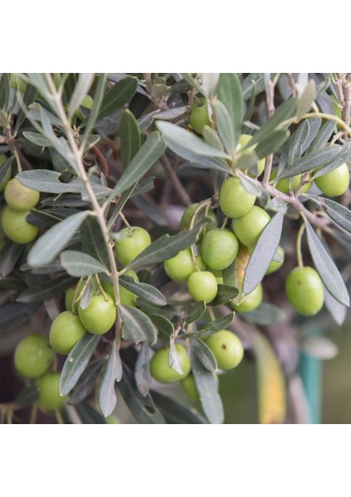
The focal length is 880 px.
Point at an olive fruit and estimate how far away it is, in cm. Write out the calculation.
Location: (305, 290)
Edge pixels: (299, 267), (311, 315)
Span in pixels = √((311 − 299)² + (315 − 267)²) = 49 px
Physical span ≈ 2.5 cm
Distance from the camera = focal length × physical span ÷ span in pixels = 880 × 2.5 ÷ 49 = 44.9 cm
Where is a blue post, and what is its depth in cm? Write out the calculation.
Location: (312, 381)
Edge pixels: (309, 329), (315, 423)
Span in pixels = √((315 − 309)² + (423 − 329)²) = 94 px
Physical span ≈ 7.0 cm
Distance from the camera = focal length × physical span ÷ span in pixels = 880 × 7.0 ÷ 94 = 65.5 cm
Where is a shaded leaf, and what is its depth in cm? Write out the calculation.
Location: (269, 382)
Edge pixels: (261, 333), (276, 423)
Span in pixels = √((276 − 261)² + (423 − 333)²) = 91 px
Physical span ≈ 6.2 cm
Distance from the camera = focal length × physical span ÷ span in pixels = 880 × 6.2 ÷ 91 = 60.0 cm
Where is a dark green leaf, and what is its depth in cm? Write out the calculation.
Location: (326, 267)
Edge pixels: (305, 219), (348, 306)
Span in pixels = √((348 − 305)² + (306 − 219)²) = 97 px
Physical span ≈ 4.5 cm
Distance from the camera = focal length × physical span ÷ span in pixels = 880 × 4.5 ÷ 97 = 40.8 cm
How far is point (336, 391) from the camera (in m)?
0.693
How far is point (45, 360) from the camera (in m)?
0.462
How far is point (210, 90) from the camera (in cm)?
36.9
